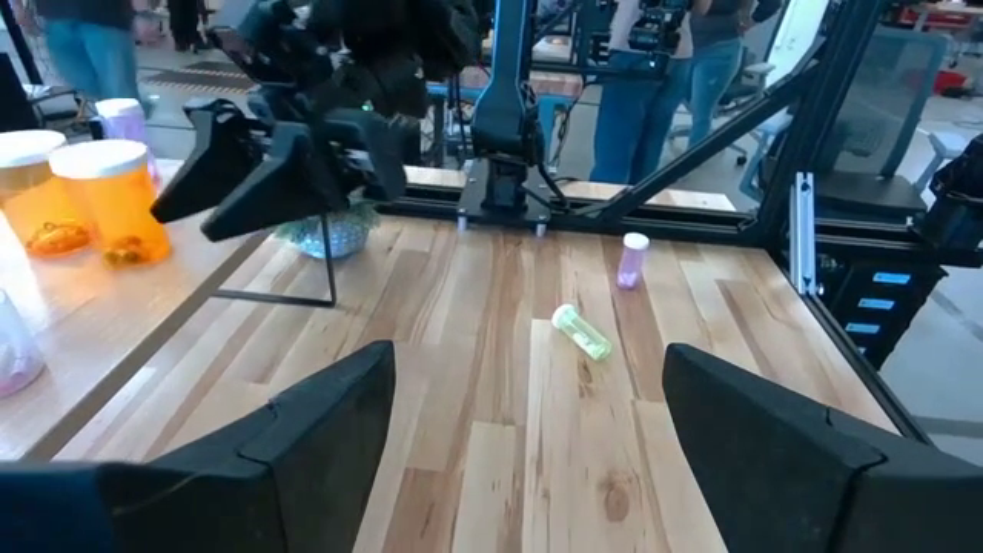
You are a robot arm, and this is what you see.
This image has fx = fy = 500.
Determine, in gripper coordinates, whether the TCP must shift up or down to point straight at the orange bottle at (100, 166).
up
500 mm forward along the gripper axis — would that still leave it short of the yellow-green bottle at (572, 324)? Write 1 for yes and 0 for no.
0
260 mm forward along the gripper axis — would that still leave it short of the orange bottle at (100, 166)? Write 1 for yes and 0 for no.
0
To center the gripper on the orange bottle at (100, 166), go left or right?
left
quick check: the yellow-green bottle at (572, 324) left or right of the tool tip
right
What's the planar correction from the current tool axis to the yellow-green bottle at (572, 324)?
right by 65 mm; down by 154 mm
